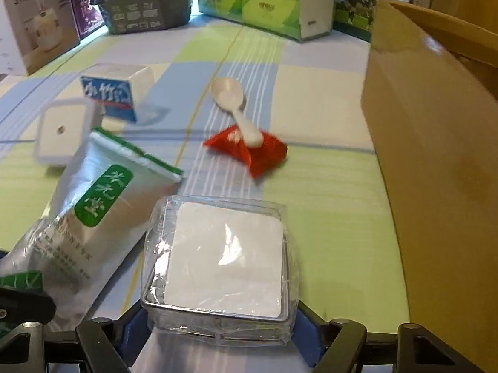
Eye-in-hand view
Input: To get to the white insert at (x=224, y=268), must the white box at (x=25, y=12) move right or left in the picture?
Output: right
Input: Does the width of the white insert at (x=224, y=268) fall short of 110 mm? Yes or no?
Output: yes
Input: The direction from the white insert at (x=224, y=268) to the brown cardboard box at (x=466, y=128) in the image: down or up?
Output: up
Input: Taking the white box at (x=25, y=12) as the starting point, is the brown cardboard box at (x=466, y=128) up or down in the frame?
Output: down
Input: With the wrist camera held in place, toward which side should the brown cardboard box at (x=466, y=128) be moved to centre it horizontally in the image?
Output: left
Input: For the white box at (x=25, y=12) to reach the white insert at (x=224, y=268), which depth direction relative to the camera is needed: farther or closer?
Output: closer
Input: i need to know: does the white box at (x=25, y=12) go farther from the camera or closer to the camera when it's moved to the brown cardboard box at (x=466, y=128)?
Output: closer
